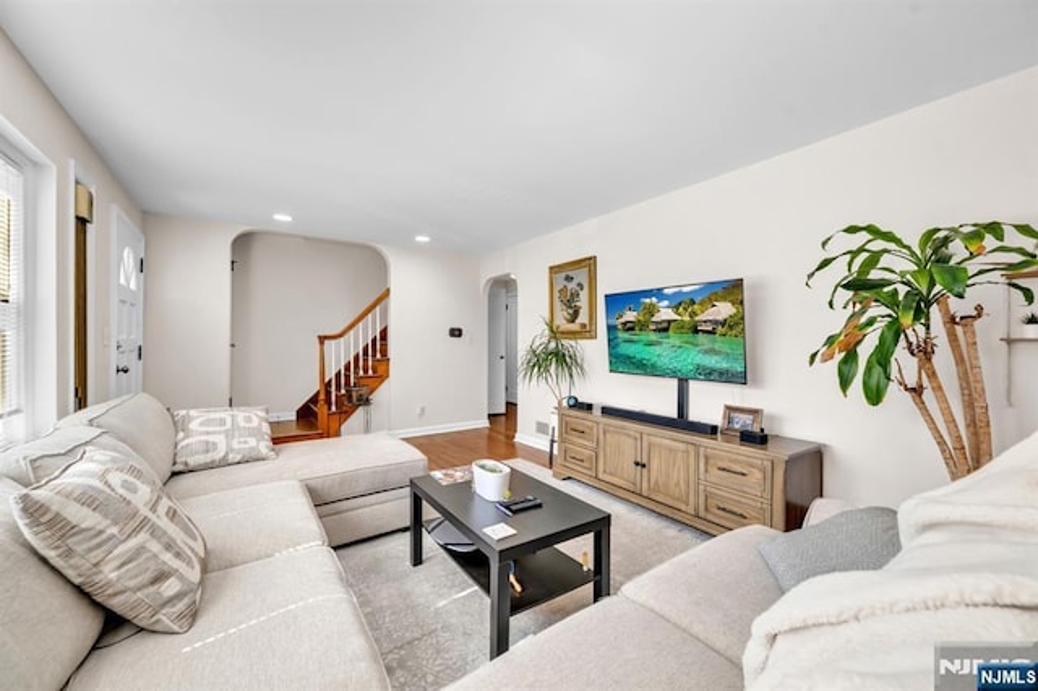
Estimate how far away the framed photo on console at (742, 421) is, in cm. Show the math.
Endpoints: (721, 419), (763, 419)
Physical size ≈ 27.1 cm
Size in the image = 763 - 721 = 42 px
Focal length ≈ 410 px
Depth = focal length · physical size / size in the image = 410 · 27.1 / 42 = 264.5 cm
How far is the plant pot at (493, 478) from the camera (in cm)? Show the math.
Endpoints: (490, 459), (491, 502)
Physical size ≈ 19.9 cm
Size in the image = √((491 - 490)² + (502 - 459)²) = 43 px
Depth = focal length · physical size / size in the image = 410 · 19.9 / 43 = 189.7 cm
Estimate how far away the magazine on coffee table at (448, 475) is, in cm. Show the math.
Endpoints: (431, 476), (471, 470)
Physical size ≈ 22.5 cm
Size in the image = √((471 - 431)² + (476 - 470)²) = 40 px
Depth = focal length · physical size / size in the image = 410 · 22.5 / 40 = 230.6 cm
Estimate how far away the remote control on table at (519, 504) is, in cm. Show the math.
Endpoints: (499, 510), (540, 499)
Physical size ≈ 19.0 cm
Size in the image = √((540 - 499)² + (510 - 499)²) = 42 px
Depth = focal length · physical size / size in the image = 410 · 19.0 / 42 = 185.5 cm
